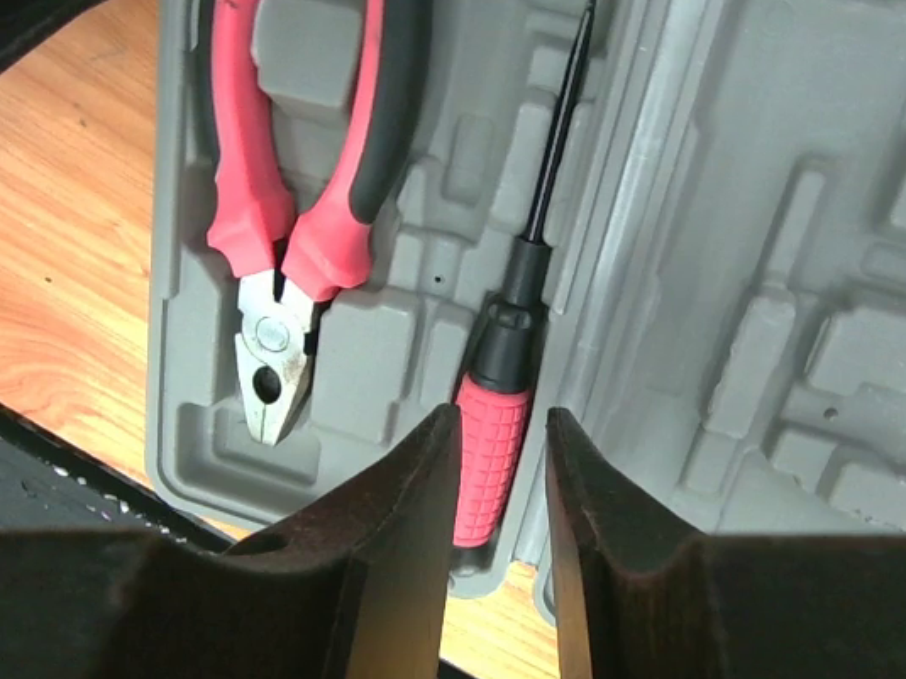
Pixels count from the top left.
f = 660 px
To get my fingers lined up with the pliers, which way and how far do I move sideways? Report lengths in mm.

left by 48 mm

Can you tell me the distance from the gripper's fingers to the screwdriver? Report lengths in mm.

34 mm

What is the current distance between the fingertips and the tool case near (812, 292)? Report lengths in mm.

90 mm

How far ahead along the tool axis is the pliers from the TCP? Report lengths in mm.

49 mm

